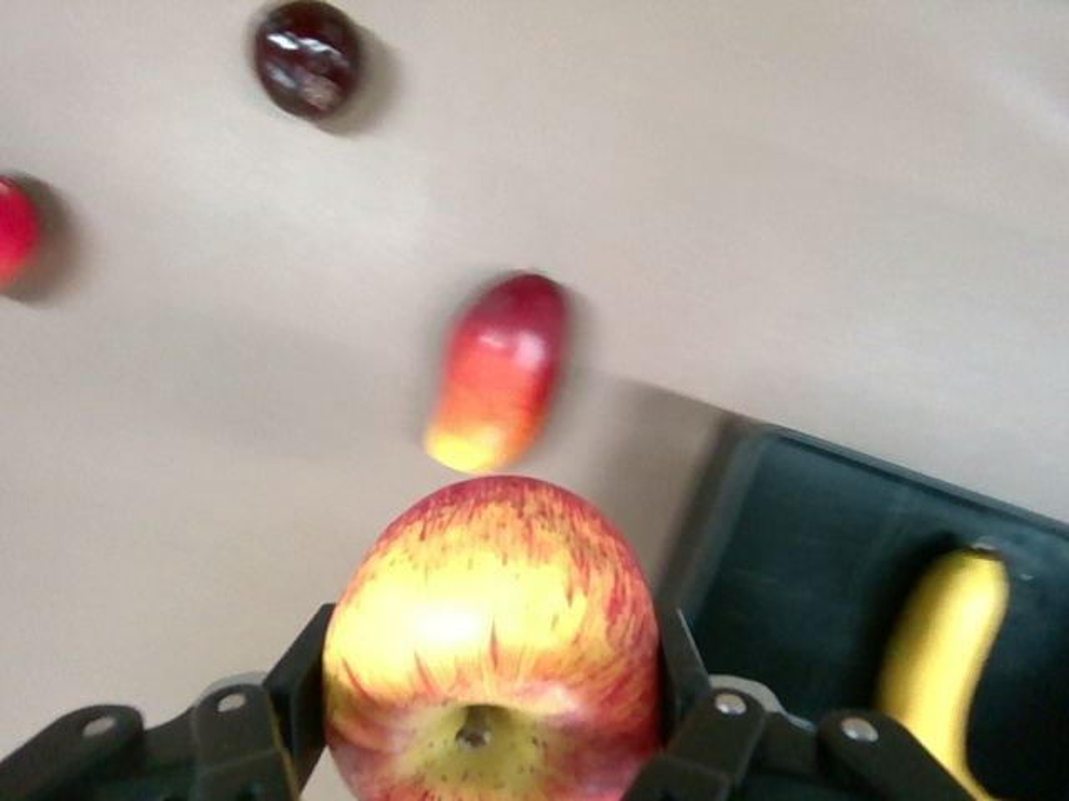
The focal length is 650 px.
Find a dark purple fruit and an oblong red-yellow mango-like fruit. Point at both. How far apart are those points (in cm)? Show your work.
Dark purple fruit: pixel (306, 49), depth ≈ 33.7 cm
Oblong red-yellow mango-like fruit: pixel (506, 342), depth ≈ 33.9 cm
Offset in the image plane ≈ 18.7 cm
Depth offset = 33.9 − 33.7 = 0.2 cm
Distance = √(offset in the image plane² + depth offset²) = √(18.7² + 0.2²) = 18.7 cm
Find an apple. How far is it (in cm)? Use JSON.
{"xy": [491, 666], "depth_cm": 11.2}
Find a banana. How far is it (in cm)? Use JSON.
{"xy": [941, 643], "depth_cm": 36.8}
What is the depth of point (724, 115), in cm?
37.1
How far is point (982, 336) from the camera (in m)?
0.38
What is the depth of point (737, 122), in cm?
37.1
